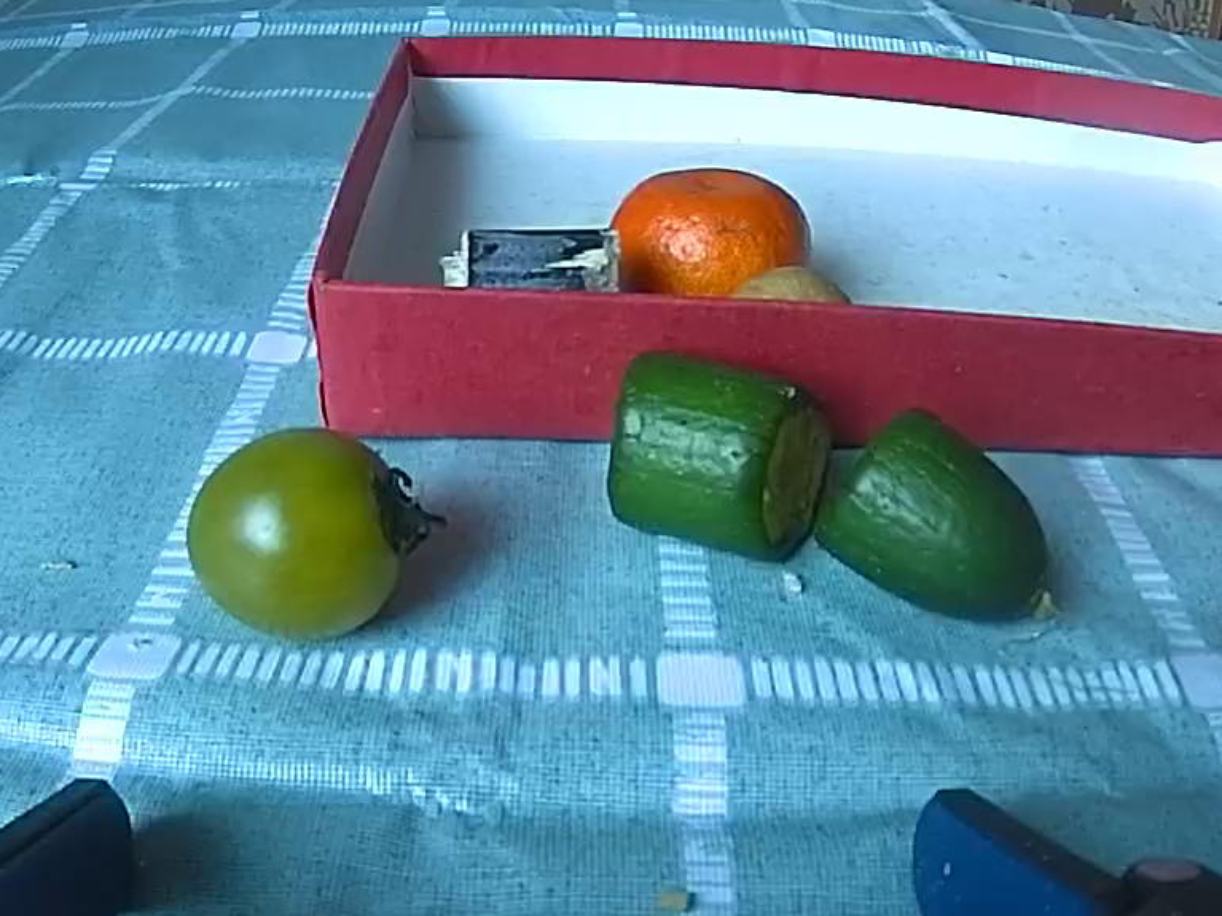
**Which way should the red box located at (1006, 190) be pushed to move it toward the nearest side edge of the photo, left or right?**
right

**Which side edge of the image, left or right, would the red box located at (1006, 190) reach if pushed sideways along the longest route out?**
left

